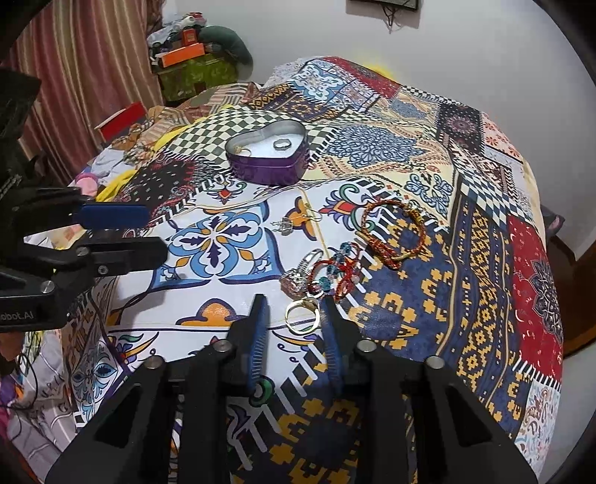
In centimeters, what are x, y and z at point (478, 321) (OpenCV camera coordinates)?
(12.4, 4.9, 10.7)

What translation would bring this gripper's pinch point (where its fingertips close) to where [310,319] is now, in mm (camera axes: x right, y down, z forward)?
(9, 1, -15)

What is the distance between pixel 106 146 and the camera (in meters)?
0.793

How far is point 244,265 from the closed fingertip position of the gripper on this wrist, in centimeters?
3.9

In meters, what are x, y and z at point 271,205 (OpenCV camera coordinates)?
(-0.014, -0.031, 0.173)

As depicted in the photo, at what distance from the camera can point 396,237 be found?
0.151 m

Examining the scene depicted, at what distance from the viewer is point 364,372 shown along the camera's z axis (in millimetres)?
67

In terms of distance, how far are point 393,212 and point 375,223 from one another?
0.025 meters

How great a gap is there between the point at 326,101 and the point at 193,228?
1.462 feet

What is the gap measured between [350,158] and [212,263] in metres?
0.203

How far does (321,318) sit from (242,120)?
13.18 inches

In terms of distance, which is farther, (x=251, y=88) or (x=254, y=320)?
(x=251, y=88)

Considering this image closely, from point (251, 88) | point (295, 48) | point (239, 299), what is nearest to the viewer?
point (239, 299)

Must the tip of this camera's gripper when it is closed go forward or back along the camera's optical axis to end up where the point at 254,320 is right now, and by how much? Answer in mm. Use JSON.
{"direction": "back", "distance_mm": 33}

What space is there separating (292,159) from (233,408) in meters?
0.209

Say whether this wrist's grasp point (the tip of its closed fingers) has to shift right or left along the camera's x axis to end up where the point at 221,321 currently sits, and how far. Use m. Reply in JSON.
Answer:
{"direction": "left", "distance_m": 0.036}

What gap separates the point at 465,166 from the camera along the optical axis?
26.4cm

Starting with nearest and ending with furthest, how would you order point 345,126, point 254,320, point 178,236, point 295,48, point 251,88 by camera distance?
point 254,320, point 178,236, point 345,126, point 251,88, point 295,48

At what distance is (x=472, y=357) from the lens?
9.6cm

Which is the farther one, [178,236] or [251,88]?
[251,88]

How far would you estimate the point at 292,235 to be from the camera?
15.4 cm

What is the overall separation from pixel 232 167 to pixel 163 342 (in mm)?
212

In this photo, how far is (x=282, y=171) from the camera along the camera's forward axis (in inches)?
8.81

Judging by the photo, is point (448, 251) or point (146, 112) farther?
point (146, 112)

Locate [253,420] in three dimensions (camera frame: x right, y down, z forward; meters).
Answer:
(-0.015, 0.068, 0.071)

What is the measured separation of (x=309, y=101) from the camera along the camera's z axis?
439 mm

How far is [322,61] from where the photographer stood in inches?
19.09
